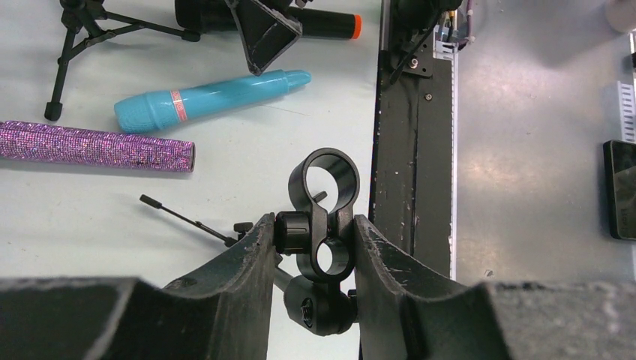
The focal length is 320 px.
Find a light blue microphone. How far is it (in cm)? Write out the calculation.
Position in the image: (155, 110)
Edge pixels: (118, 117), (309, 82)
Span in pixels = √((309 - 118)² + (117 - 82)²) = 194 px
Real span ≈ 23.2 cm
Distance = focal length · real span / span in pixels = 320 · 23.2 / 194 = 38.3 cm
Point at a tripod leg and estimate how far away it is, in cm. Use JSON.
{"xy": [54, 105], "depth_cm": 35.9}
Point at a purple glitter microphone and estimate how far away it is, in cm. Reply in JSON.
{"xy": [43, 142], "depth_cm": 33.6}
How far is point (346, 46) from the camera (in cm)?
47.4
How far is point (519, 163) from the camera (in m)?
0.51
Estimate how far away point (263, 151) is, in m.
0.42
